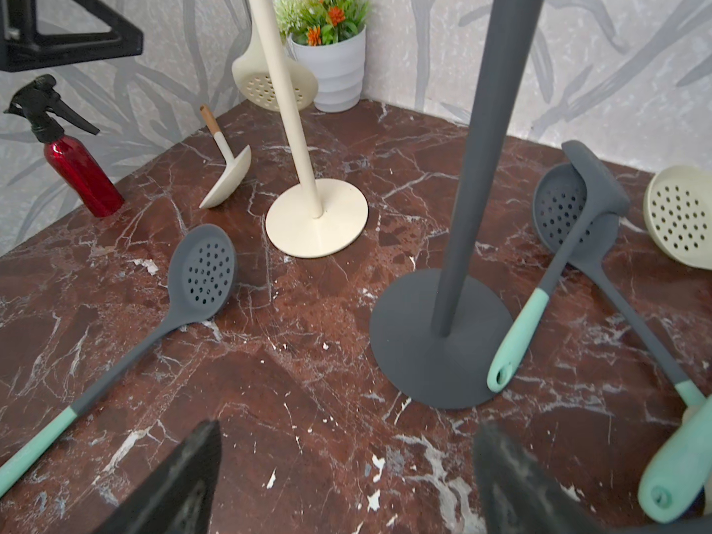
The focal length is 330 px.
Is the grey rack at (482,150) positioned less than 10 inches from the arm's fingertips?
yes

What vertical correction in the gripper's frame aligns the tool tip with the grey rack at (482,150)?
2.0 inches up

